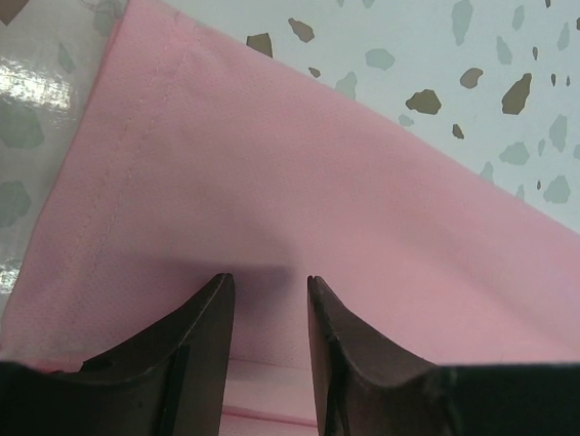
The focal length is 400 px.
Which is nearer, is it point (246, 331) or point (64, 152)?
point (64, 152)

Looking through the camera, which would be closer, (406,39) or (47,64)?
(47,64)

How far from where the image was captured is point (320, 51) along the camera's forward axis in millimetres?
153

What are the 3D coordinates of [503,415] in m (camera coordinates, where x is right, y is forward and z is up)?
(0.017, 0.031, -0.016)

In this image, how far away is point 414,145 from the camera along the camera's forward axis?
0.577 feet

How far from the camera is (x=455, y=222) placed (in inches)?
7.52

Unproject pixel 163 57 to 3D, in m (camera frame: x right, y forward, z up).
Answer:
(-0.042, 0.133, 0.053)

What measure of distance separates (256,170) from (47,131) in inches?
2.72

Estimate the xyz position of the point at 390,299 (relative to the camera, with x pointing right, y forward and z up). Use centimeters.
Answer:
(4.7, 18.4, -3.7)

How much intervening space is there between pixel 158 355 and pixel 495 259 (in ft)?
0.605

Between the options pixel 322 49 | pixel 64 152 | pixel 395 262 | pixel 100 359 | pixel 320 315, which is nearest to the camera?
pixel 100 359

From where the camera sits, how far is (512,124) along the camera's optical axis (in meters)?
0.198

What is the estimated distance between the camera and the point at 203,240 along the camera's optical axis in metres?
0.148

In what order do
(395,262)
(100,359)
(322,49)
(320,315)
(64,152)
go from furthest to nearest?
(395,262)
(322,49)
(64,152)
(320,315)
(100,359)

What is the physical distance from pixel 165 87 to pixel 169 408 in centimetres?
10.4

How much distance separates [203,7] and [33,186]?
0.080 meters

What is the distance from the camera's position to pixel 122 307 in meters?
0.140

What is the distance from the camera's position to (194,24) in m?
0.134

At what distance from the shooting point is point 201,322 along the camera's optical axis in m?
0.096

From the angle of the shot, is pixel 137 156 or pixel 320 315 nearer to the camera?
pixel 320 315

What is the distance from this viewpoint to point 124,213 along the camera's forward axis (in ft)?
0.444

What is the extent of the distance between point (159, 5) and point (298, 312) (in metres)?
0.124

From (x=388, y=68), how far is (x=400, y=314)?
111 millimetres
